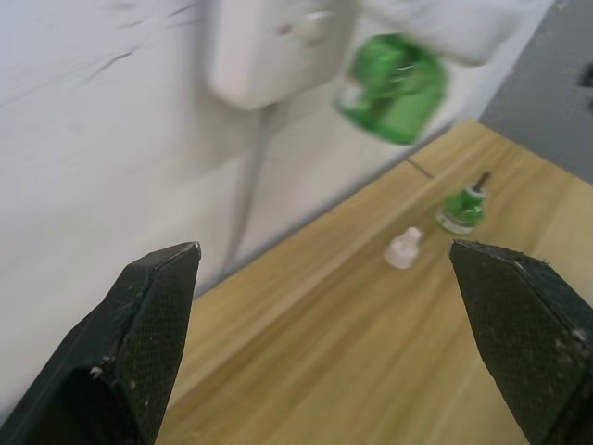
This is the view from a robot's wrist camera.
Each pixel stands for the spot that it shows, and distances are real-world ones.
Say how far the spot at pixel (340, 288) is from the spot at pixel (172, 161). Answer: 18.7 centimetres
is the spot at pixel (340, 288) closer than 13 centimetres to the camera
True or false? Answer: False
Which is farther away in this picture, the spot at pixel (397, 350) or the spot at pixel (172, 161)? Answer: The spot at pixel (397, 350)
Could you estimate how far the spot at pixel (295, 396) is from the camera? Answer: 25.5 centimetres
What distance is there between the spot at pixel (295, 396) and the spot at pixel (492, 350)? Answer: 20.2 centimetres
